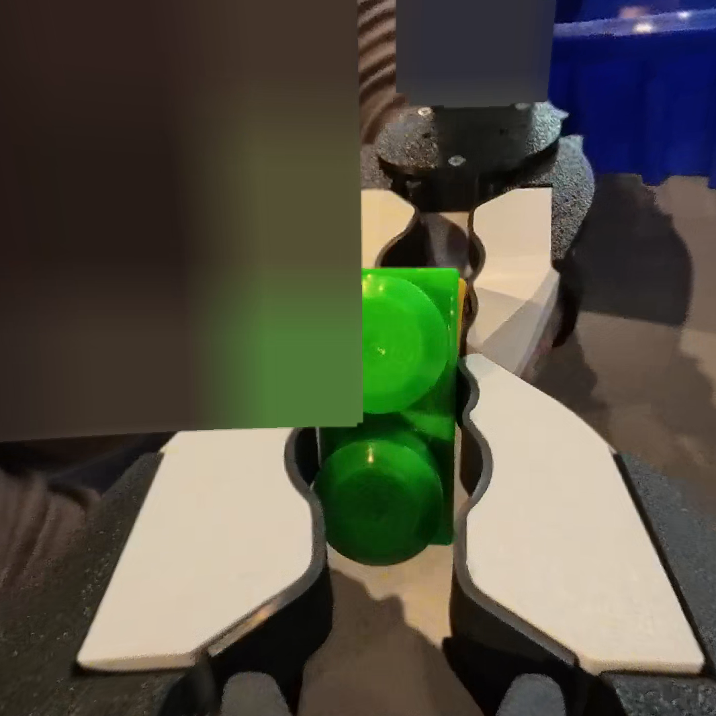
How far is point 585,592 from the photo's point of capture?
0.065 m

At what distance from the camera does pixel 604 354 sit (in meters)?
0.267

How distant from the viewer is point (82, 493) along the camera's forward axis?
283 mm

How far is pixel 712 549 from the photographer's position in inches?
2.75

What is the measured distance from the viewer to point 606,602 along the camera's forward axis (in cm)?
6.3

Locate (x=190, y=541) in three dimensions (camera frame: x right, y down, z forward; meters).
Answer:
(-0.023, 0.026, 0.076)

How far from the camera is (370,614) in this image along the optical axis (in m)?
0.267

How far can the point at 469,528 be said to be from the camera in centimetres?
7.6

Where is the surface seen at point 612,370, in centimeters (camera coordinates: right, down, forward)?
(12.8, 0.8, 26.2)

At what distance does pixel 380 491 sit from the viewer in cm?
10.2

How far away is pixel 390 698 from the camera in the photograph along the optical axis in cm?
24.6
